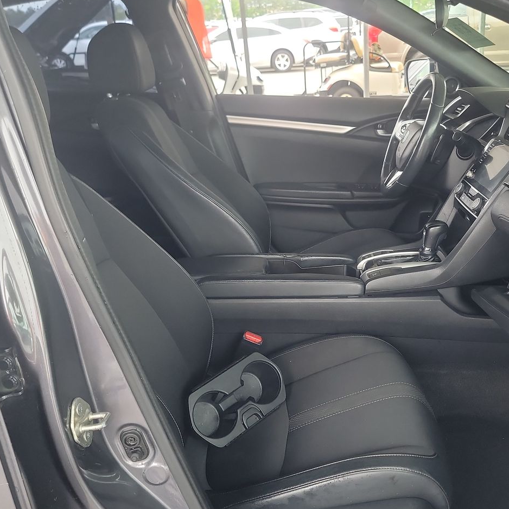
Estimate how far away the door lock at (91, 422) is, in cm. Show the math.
Edge pixels: (101, 411), (82, 447)
True span ≈ 4.6 cm
Span in pixels = √((101 − 82)² + (447 − 411)²) = 41 px
Focal length ≈ 600 px
Depth = focal length × true span / span in pixels = 600 × 4.6 / 41 = 67.3 cm
